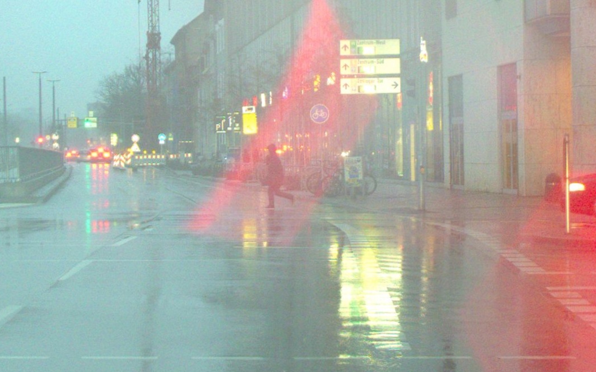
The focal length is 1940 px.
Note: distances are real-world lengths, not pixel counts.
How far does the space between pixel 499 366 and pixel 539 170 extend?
7.41m

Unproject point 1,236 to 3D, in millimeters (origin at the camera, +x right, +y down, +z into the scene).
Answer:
(-6953, 1183, 45301)

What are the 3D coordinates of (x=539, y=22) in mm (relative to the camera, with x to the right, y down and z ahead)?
(6350, -4295, 51389)

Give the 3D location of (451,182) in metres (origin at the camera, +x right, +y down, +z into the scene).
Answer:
(4.49, -0.10, 56.96)

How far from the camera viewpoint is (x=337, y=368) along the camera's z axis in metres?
57.1

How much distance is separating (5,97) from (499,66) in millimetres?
16871

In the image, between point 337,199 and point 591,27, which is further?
point 337,199

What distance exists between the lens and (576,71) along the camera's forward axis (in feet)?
168

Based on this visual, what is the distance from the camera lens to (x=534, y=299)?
56609mm

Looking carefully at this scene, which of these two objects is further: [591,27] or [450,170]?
[450,170]

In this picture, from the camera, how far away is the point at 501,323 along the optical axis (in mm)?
56556

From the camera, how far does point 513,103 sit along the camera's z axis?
5467cm

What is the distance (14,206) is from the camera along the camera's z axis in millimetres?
43771

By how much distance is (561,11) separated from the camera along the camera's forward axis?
5628 cm

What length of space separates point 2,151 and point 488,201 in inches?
669

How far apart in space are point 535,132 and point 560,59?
6.77 ft

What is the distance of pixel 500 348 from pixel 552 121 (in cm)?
842

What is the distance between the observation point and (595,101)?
4552 centimetres

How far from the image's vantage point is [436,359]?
186ft

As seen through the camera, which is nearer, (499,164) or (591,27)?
(591,27)

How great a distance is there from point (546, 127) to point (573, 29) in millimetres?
6009
